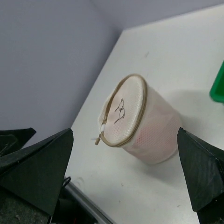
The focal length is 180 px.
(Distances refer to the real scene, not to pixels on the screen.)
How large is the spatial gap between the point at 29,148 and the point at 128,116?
260 mm

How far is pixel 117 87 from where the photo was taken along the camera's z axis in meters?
0.446

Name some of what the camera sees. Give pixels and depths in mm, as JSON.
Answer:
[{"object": "bra", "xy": [164, 128], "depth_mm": 378}]

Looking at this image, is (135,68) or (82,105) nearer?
(135,68)

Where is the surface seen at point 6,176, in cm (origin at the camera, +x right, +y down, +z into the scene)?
(-4.2, 2.6, 7.7)

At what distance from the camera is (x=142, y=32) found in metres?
0.781

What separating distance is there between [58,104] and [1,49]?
0.914 ft

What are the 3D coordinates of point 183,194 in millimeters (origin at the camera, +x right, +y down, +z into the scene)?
(149, 174, 370)

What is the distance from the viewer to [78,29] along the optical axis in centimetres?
81.9

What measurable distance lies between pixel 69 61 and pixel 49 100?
190 mm

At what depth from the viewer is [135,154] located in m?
0.397

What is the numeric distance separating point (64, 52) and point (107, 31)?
0.840 ft

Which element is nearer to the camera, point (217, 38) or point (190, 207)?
point (190, 207)

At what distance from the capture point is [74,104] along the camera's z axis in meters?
0.850

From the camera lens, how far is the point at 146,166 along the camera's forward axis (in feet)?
1.522

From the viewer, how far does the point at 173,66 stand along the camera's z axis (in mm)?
557

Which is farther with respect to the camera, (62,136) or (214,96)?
(214,96)

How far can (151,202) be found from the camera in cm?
41.1
